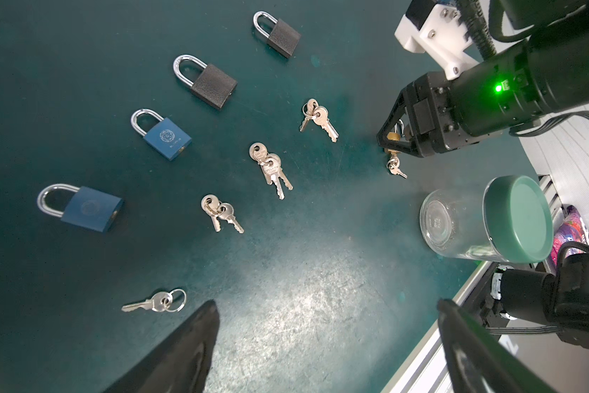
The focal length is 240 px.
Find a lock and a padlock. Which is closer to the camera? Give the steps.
Lock: at (165, 136), depth ≈ 19.3 cm
Padlock: at (92, 207), depth ≈ 16.5 cm
Comparison: 16.5 < 19.3
Closer: padlock
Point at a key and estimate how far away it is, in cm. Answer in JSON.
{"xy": [226, 211], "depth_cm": 21.0}
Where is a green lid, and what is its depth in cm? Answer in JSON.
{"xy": [518, 221], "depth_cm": 22.1}
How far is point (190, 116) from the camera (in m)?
0.214
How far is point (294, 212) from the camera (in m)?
0.241
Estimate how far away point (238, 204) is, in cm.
21.9
